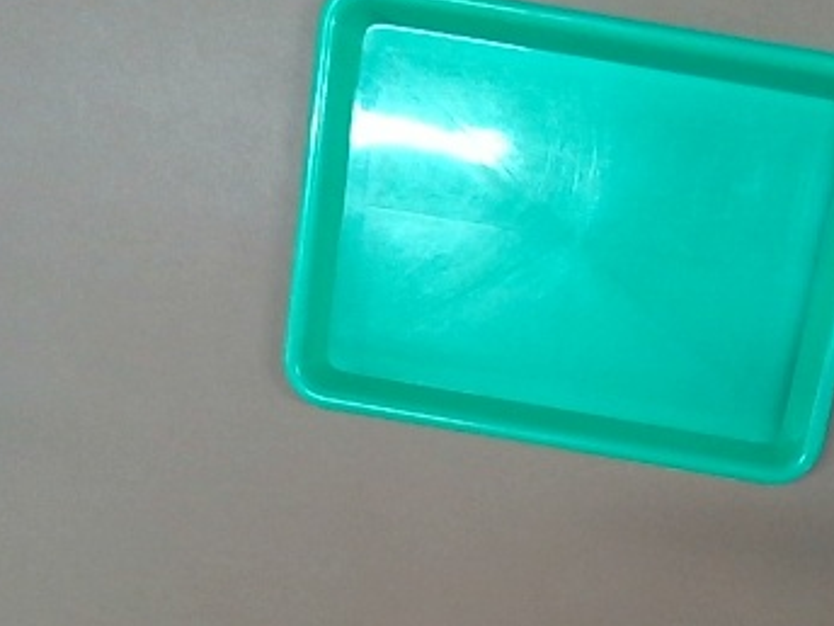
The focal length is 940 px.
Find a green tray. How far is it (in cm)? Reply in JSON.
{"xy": [585, 226], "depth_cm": 57.9}
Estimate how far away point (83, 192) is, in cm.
58.6
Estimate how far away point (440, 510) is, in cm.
62.4
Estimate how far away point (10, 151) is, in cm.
58.1
